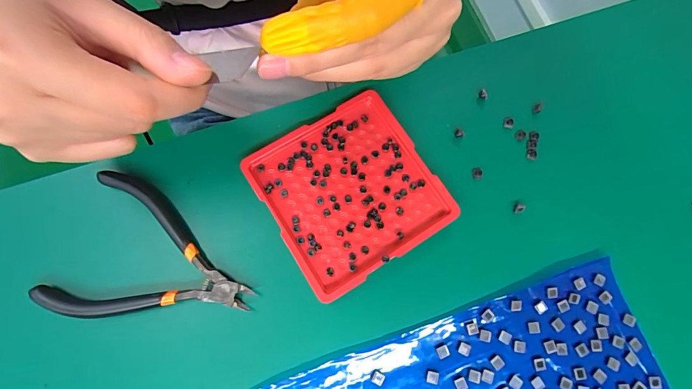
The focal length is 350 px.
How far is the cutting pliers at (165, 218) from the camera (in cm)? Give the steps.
Edge pixels: (28, 293), (255, 293)
True span parallel to the image plane ≈ 13.0 cm
Span in pixels = 255 - 28 = 227 px
Distance = focal length × true span / span in pixels = 350 × 13.0 / 227 = 20.0 cm
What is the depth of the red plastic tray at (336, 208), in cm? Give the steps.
Edge pixels: (302, 125), (385, 263)
True span parallel to the image plane ≈ 10.1 cm
Span in pixels = √((385 - 302)² + (263 - 125)²) = 161 px
Distance = focal length × true span / span in pixels = 350 × 10.1 / 161 = 22.0 cm
